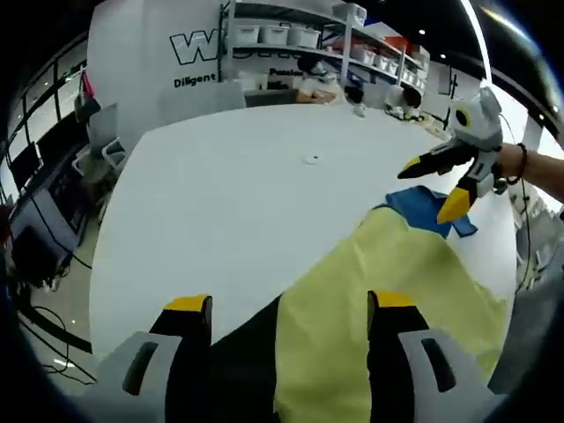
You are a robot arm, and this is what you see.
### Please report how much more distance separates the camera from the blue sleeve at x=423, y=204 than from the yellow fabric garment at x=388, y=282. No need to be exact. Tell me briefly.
Around 118 millimetres, I think.

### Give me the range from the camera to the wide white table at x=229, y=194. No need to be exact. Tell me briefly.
That's 303 millimetres.

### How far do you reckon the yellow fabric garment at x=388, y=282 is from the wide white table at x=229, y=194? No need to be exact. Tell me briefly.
approx 271 millimetres

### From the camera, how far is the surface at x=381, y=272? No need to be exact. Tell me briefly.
That's 201 millimetres.

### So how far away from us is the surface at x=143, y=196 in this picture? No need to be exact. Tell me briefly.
Close to 289 millimetres.

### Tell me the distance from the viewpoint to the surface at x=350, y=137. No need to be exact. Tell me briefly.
Estimated at 551 millimetres.

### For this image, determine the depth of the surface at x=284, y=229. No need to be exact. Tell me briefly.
The camera is 253 millimetres from the surface at x=284, y=229.

